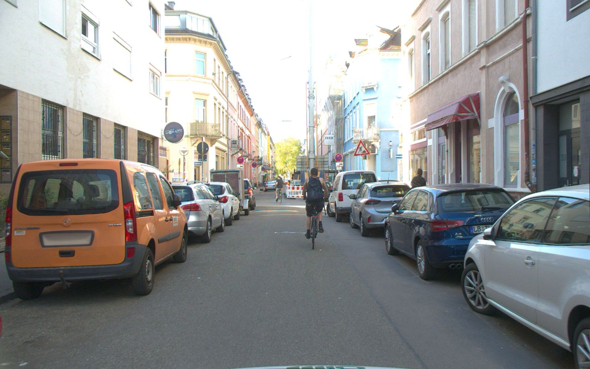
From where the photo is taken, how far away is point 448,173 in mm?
18244

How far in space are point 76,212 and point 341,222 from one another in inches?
509

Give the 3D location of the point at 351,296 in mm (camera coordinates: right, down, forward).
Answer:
(693, 1474, 6647)

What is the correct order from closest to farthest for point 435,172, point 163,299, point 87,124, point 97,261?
point 97,261, point 163,299, point 87,124, point 435,172

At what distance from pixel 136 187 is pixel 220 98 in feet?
128

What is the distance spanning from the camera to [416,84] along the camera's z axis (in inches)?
884

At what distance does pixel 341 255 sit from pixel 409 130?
1486cm

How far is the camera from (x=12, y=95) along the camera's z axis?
36.6ft

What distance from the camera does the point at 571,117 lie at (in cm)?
1110

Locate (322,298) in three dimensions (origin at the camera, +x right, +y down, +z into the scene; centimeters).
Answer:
(30, 147, 655)

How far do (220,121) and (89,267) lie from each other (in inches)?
1529

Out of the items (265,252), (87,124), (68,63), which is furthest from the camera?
(87,124)

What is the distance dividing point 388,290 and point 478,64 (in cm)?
1050

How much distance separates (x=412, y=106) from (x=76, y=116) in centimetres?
1485

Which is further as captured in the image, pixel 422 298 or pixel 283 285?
pixel 283 285

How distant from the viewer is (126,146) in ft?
61.4

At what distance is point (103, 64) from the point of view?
16263 millimetres

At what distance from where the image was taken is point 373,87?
38.9 m

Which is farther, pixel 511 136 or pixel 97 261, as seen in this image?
pixel 511 136

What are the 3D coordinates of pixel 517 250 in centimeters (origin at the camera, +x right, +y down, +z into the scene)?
(210, 63, 479)

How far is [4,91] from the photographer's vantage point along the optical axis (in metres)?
11.1

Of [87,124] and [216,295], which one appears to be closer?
[216,295]

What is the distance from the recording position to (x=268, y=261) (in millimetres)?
9489
